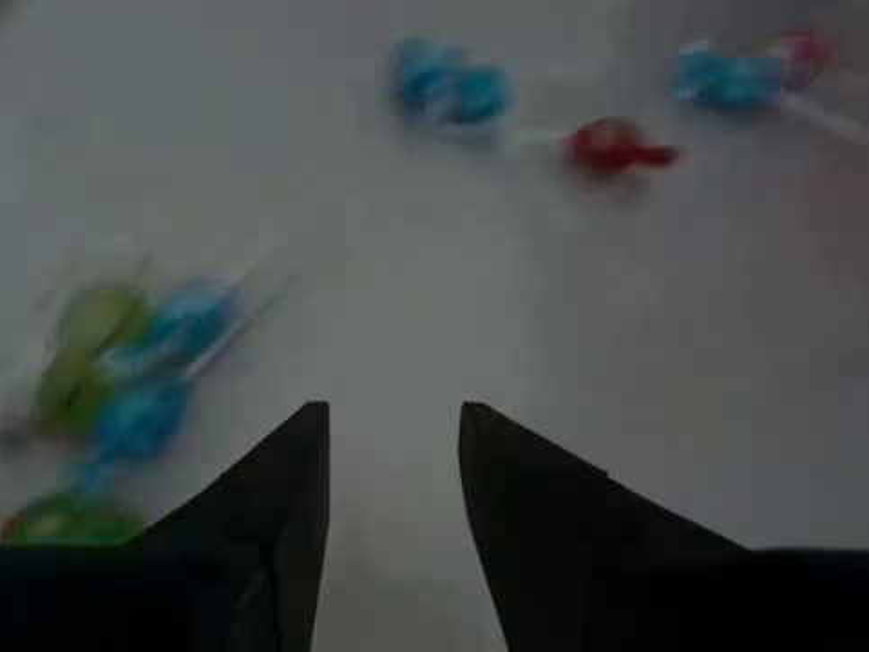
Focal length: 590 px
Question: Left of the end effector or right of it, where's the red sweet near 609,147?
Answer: For the red sweet near 609,147, it's right.

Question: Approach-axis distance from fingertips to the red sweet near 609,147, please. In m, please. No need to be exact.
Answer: 0.13 metres along the approach axis.

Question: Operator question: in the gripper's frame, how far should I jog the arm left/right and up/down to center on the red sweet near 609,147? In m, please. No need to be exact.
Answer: Move 0.09 metres to the right and 0.05 metres up.

